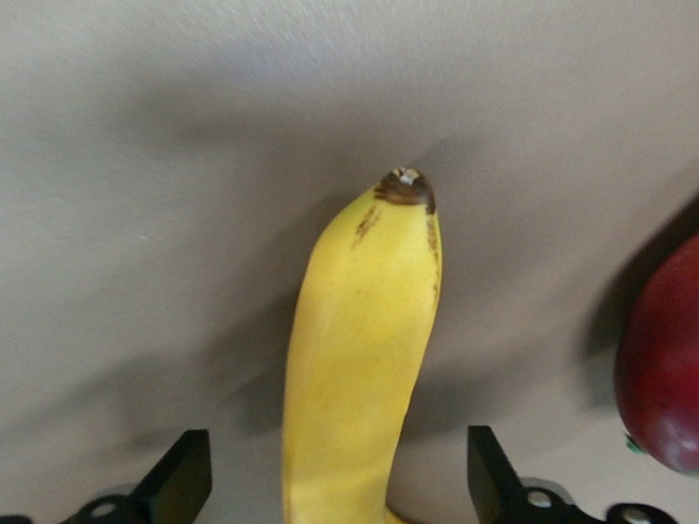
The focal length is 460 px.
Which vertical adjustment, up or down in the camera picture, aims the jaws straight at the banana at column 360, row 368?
Up.

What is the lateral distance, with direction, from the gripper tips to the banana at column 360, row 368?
8 millimetres to the right.

